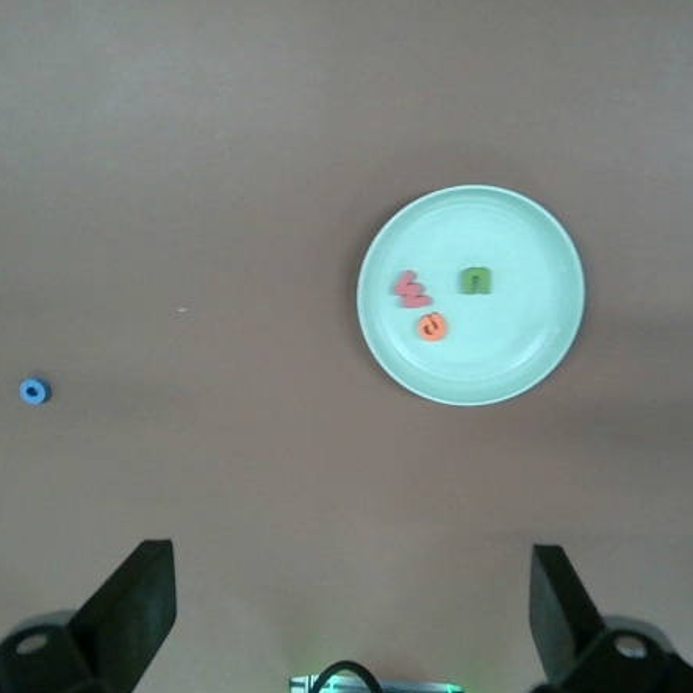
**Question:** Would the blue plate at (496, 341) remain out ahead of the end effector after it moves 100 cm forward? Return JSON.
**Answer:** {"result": false}

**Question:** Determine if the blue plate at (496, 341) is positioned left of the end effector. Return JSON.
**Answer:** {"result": false}

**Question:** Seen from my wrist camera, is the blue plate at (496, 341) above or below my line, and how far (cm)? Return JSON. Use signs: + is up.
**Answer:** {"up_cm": 0.9}

